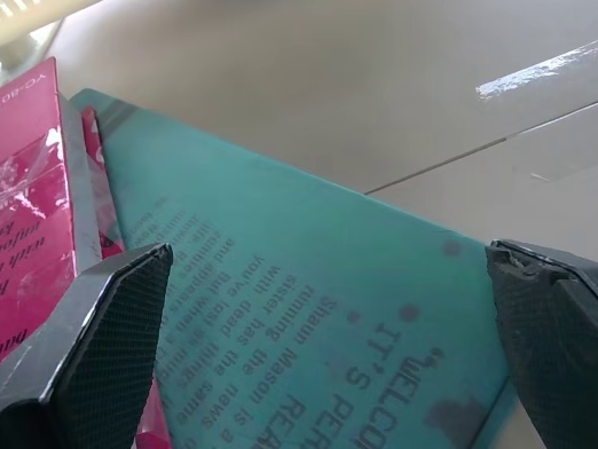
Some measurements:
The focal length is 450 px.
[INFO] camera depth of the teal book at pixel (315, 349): 0.103 m
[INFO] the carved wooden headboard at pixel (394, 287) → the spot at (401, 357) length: no carved wooden headboard in view
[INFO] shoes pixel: not in frame
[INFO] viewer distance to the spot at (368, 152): 0.151 m
